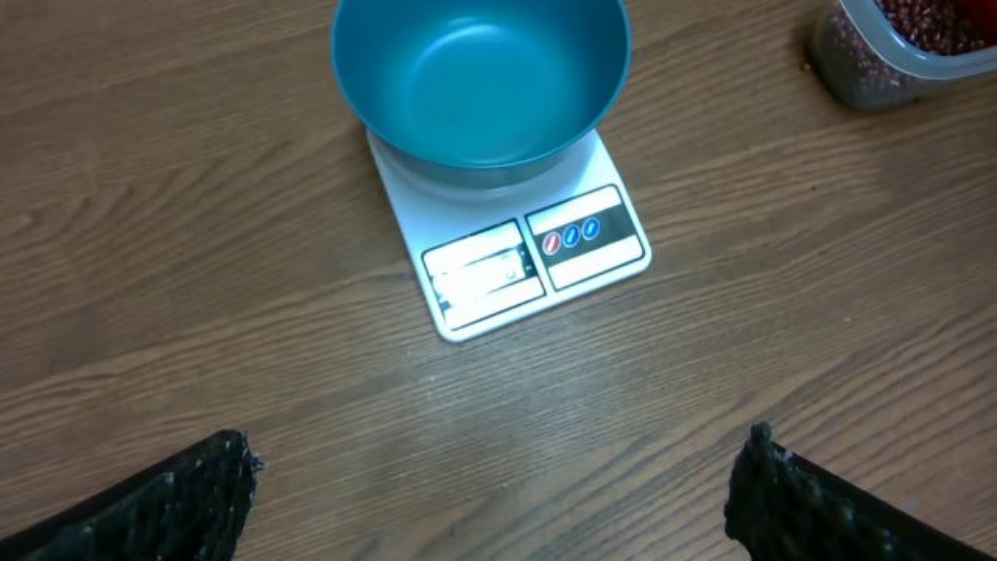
To reach the white scale @ (517, 246), the hand has to go right.
Ignoring sideways offset, the white scale @ (517, 246) is ahead of the fingertips along the approach axis by 0.24 meters.
